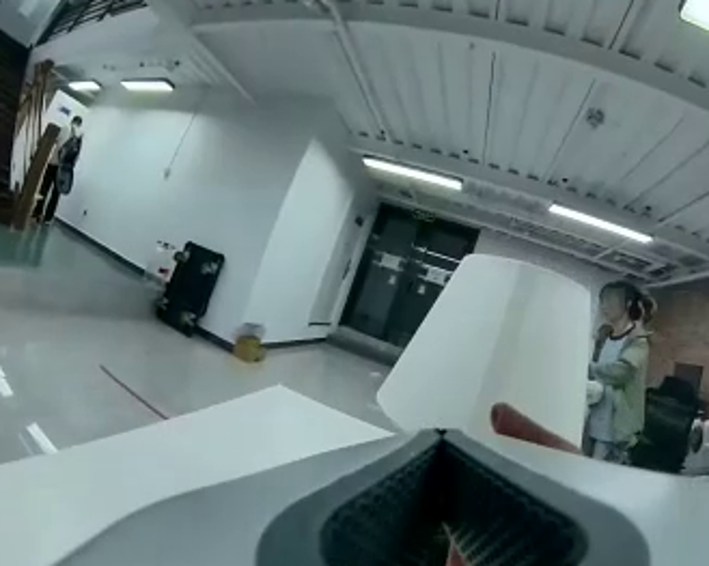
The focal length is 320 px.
[request] From the camera, how far is the spot at pixel x=703, y=349, in cm?
[reply] Estimated at 237 centimetres.
[request] By how much does the camera's distance to the spot at pixel x=300, y=349 exceed its distance to the spot at pixel x=608, y=11, in cm?
[reply] 308 centimetres, approximately.
[request] camera to the spot at pixel x=445, y=364 longer than camera to the spot at pixel x=151, y=364?
[reply] nope
[request] Using depth, how far is the spot at pixel x=703, y=349 from the spot at pixel x=151, y=364, in cm?
[reply] About 549 centimetres.
[request] Does the spot at pixel x=182, y=255 sit beyond the 600 centimetres mark from the camera?
[reply] nope
[request] Give me the depth of the spot at pixel x=160, y=93. (in cm)
[reply] Roughly 406 centimetres.
